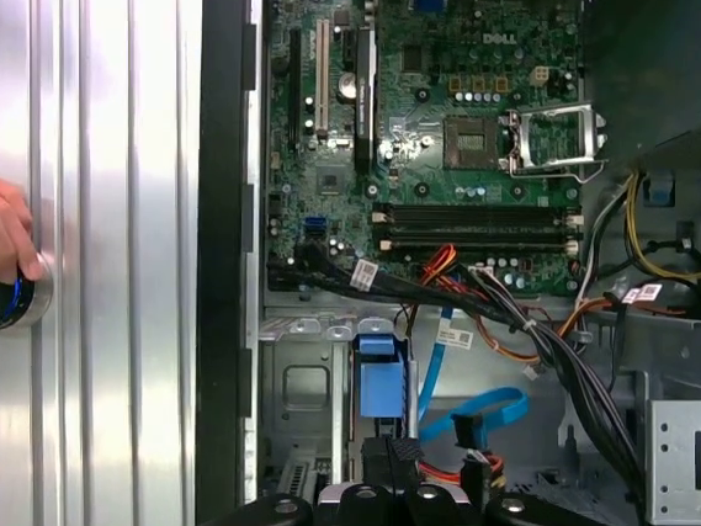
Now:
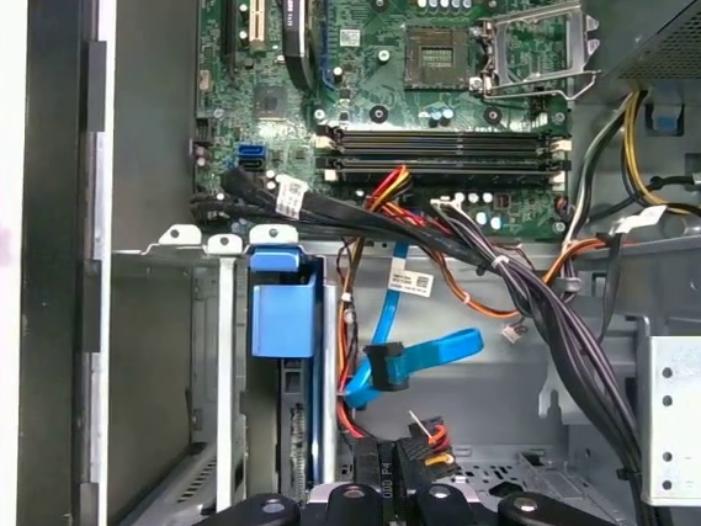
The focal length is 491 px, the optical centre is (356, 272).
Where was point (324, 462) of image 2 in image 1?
hidden
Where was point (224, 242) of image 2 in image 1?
[338, 332]
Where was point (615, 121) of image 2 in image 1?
[619, 198]
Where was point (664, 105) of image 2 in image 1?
[659, 180]
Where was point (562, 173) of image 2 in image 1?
[575, 243]
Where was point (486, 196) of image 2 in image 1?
[512, 261]
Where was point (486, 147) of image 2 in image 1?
[511, 219]
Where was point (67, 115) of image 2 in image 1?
[229, 243]
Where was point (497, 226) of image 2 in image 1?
[521, 285]
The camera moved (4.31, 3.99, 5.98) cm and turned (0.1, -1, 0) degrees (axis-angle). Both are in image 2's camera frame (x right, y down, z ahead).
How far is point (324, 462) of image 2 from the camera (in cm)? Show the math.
Same point in image 1: hidden, so can't triangulate
Depth ≈ 18.6 cm
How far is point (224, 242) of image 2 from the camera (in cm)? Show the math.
Same point in image 1: (338, 332)
Lens distortion: small
Corrected for the turn = (338, 332) rotated by (-0.1, 1, 0) degrees = (347, 333)
Parallax in x = 347 - 224 = 123 px
Pixels from centre = 347 - 356 = -9 px
Depth = (focal length * move right - pixels from centre * move ahead) / parallax = (491 * 4.31 - (-9) * 5.98) / 123 = (2116.21 - (-53.82)) / 123 = 2170.03 / 123 = 17.6 cm
